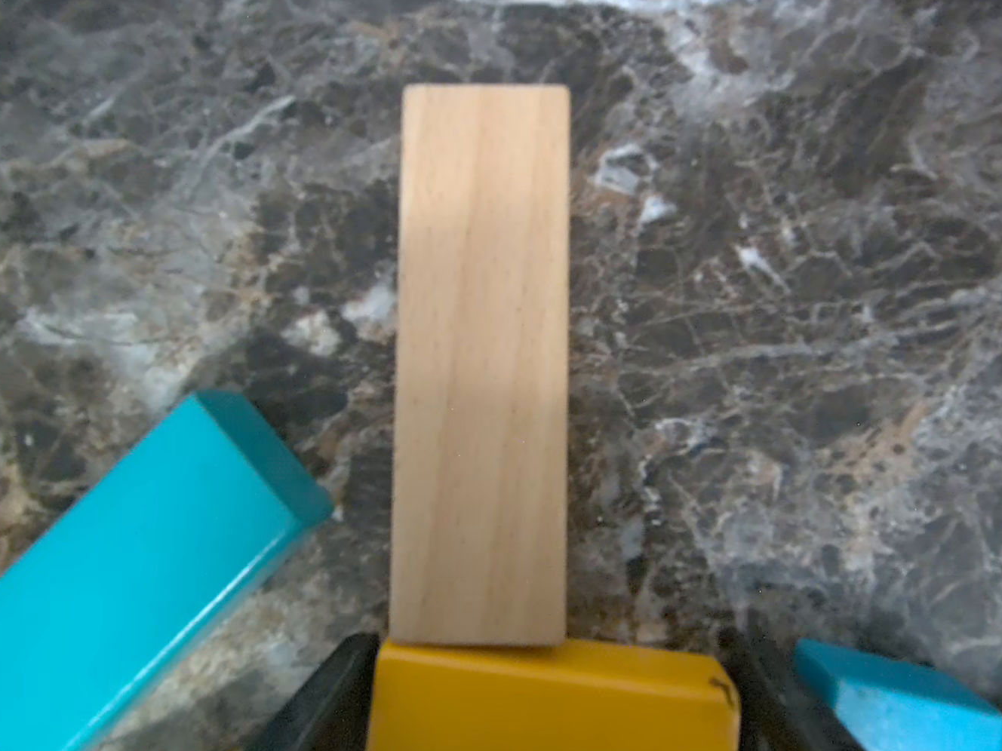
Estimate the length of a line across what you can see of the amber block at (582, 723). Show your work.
Physical span ≈ 5.8 cm
Edges: (370, 723), (738, 723)
Span in pixels = 738 - 370 = 368 px
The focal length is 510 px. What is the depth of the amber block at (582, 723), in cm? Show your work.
Depth = focal length * physical span / span in pixels = 510 * 5.8 / 368 = 8.0 cm
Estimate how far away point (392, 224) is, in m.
0.10
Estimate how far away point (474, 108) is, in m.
0.09
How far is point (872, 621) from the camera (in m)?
0.10
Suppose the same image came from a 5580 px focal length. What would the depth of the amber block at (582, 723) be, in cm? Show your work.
Depth = focal length * physical span / span in pixels = 5580 * 5.8 / 368 = 87.9 cm
